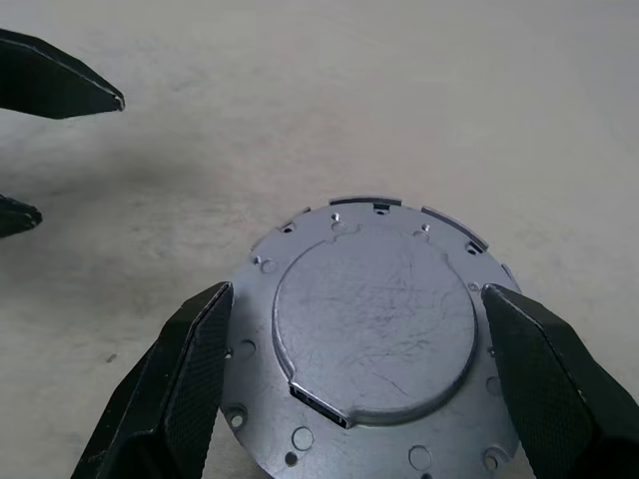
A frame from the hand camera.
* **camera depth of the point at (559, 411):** 68 millimetres
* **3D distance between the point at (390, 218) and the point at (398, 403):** 55 millimetres
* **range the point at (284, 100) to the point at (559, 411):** 207 millimetres
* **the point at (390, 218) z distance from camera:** 118 millimetres
